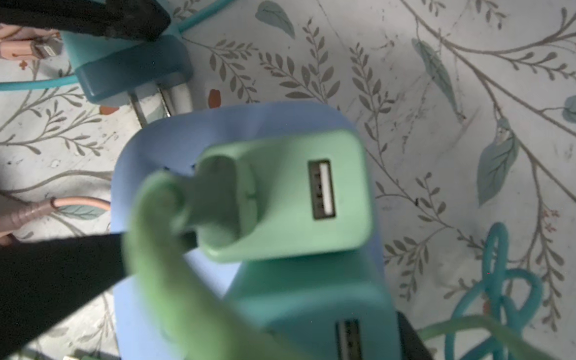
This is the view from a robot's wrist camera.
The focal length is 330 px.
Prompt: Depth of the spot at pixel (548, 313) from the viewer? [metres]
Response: Depth: 0.148 m.

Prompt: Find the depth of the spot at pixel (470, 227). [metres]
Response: The spot at pixel (470, 227) sits about 0.150 m away.

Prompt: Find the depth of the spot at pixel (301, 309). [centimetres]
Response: The depth is 7.3 cm.

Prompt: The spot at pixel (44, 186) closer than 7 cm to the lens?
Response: nope

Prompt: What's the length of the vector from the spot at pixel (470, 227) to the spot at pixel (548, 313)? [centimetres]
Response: Straight line: 4.8 cm.

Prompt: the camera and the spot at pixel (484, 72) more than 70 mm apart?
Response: yep

